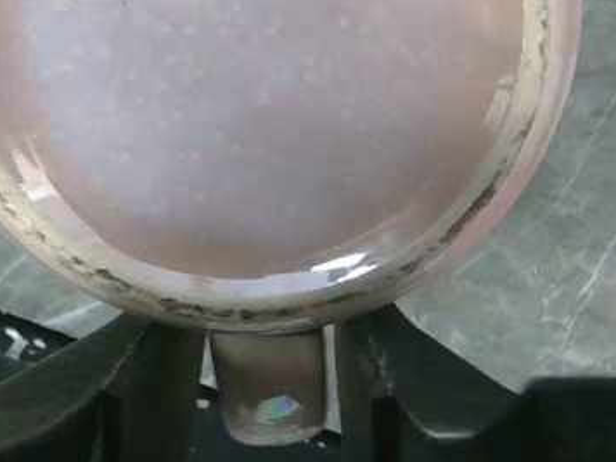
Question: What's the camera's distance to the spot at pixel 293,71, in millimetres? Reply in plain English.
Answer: The spot at pixel 293,71 has a depth from the camera of 90 mm.

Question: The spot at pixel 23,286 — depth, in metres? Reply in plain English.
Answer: The estimated depth of the spot at pixel 23,286 from the camera is 0.228 m.

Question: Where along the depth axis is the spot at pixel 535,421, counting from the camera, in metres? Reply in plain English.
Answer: Measured from the camera, the spot at pixel 535,421 is 0.036 m away.

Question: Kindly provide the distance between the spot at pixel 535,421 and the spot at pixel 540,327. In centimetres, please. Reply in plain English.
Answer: The vector from the spot at pixel 535,421 to the spot at pixel 540,327 has a length of 21.8 cm.

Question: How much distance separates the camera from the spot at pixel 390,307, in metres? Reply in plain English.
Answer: From the lens, the spot at pixel 390,307 is about 0.117 m away.

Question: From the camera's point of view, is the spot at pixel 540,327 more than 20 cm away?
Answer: yes

